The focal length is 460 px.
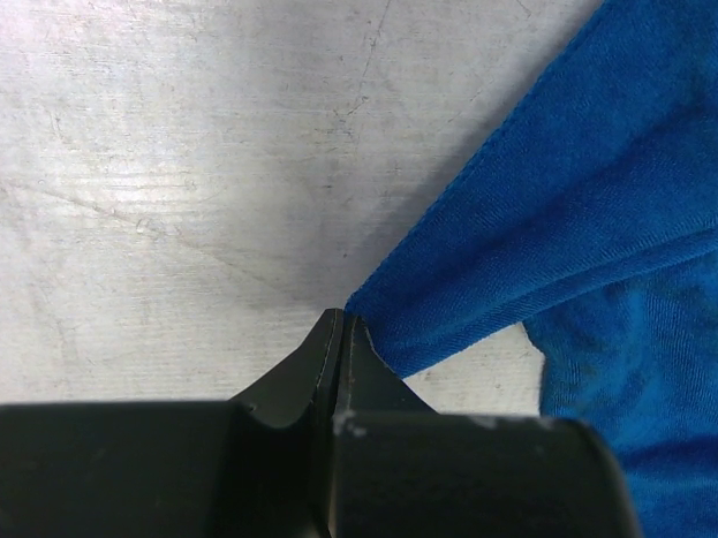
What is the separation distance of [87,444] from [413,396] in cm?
5.9

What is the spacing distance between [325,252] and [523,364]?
0.11 m

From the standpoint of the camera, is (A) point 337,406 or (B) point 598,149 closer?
(A) point 337,406

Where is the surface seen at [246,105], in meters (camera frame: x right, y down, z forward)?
(-0.033, -0.048, 0.134)

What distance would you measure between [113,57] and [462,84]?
10.2cm

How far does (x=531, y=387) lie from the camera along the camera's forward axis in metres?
0.21

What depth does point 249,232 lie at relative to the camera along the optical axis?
15.3 centimetres

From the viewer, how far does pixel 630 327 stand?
18.9 centimetres

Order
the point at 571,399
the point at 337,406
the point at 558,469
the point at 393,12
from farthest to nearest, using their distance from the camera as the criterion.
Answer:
the point at 571,399, the point at 393,12, the point at 337,406, the point at 558,469

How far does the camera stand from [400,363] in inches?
6.54

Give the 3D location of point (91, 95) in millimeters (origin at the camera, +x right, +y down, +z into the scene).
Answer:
(-75, -48, 125)

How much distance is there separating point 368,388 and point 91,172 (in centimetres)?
10.9

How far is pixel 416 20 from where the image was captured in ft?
0.43

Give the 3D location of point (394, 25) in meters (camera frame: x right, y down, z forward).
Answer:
(0.010, -0.071, 0.131)

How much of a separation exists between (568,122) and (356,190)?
72mm

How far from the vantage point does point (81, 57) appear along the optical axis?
121 mm

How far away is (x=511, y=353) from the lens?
0.661 ft

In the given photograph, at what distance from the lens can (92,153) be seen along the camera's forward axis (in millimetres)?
132

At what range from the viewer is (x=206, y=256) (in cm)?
15.4

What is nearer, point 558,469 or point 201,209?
point 558,469

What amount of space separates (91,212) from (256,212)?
1.98 inches

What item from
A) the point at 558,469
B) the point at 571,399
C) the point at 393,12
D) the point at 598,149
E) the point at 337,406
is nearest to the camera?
the point at 558,469
